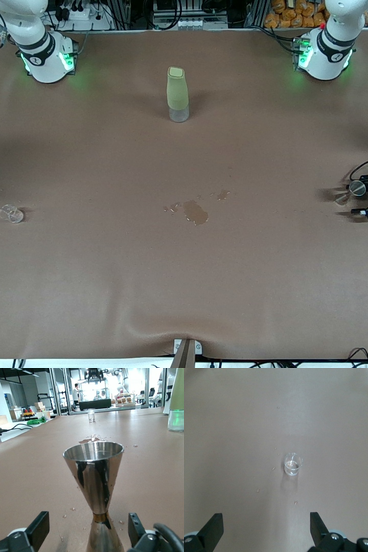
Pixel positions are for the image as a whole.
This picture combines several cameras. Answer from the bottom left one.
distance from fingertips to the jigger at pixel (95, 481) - 7 centimetres
